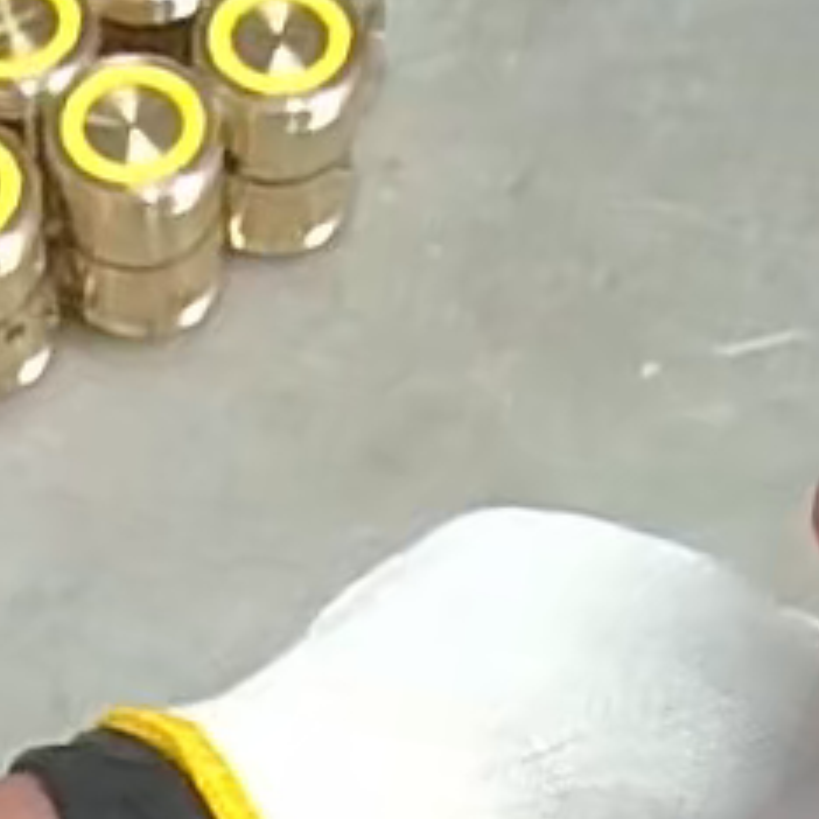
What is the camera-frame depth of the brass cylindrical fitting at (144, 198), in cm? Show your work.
Edges: (115, 55), (164, 340)
True size parallel to the image plane ≈ 6.7 cm
Apparent size = √((164 − 115)² + (340 − 55)²) = 289 px
Focal length ≈ 1950 px
Distance from the camera = focal length × true size / apparent size = 1950 × 6.7 / 289 = 45.2 cm
